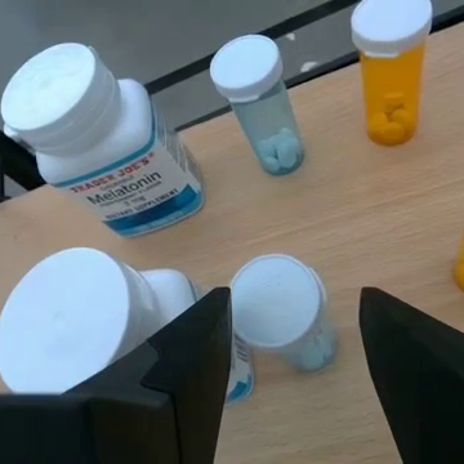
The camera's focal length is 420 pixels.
**Question:** If a vertical crop line were drawn between the translucent orange bottle near (x=389, y=21) and the pale blue bottle near (x=246, y=63), which side, right or left, should you keep to retain the pale blue bottle near (x=246, y=63)?
**Answer:** left

**Question:** Where would you grab the translucent orange bottle near (x=389, y=21), its right or left side, to pull it in toward the middle of the image?
**Answer:** left

